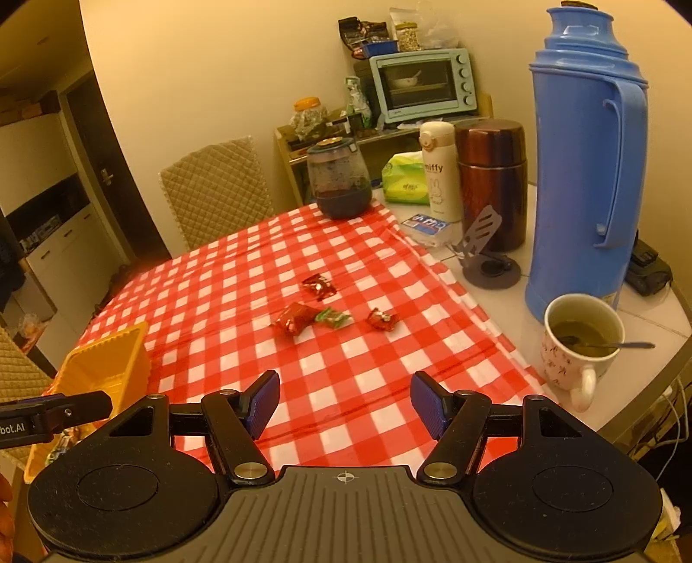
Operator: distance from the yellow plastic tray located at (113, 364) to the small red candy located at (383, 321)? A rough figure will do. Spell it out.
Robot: Eighteen inches.
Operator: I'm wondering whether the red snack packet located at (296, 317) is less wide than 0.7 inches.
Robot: No.
